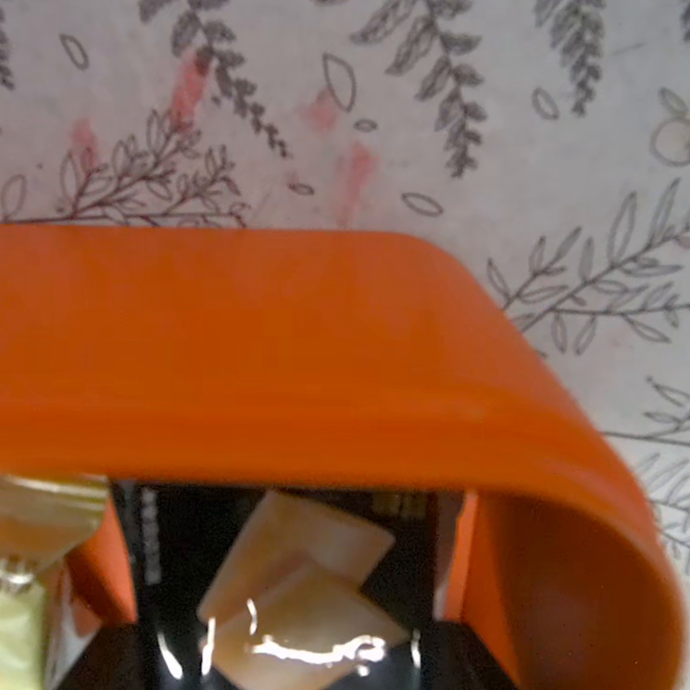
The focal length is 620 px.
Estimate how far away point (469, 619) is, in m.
0.10
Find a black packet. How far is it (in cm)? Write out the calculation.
Position in the image: (239, 632)
Opposite edges: (140, 655), (420, 665)
Size in pixels = √((420 − 140)² + (665 − 655)²) = 280 px
Actual size ≈ 3.9 cm
Distance = focal length × actual size ÷ size in pixels = 620 × 3.9 ÷ 280 = 8.6 cm
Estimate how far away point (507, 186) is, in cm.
9.9
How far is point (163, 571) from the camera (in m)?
0.08
